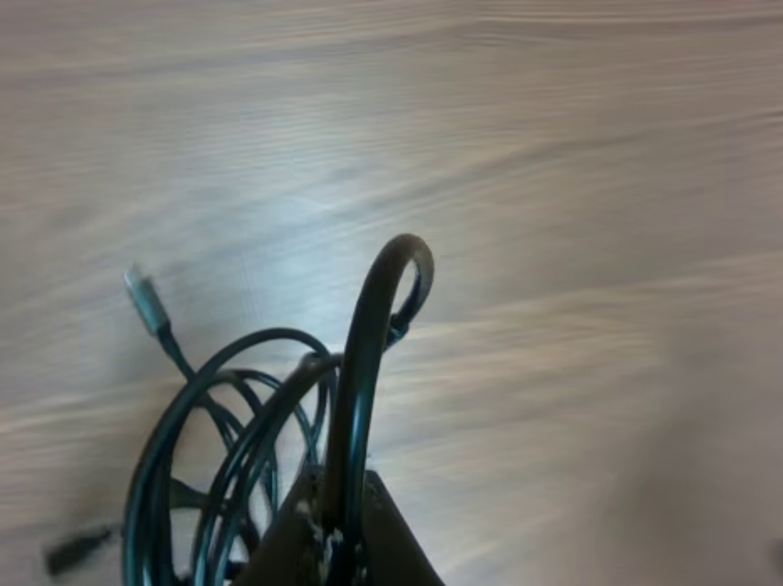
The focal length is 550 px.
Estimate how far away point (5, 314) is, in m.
0.34
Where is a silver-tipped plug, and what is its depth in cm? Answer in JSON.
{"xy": [136, 279], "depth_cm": 36.1}
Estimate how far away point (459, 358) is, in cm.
40.3
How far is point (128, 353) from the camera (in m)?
0.36
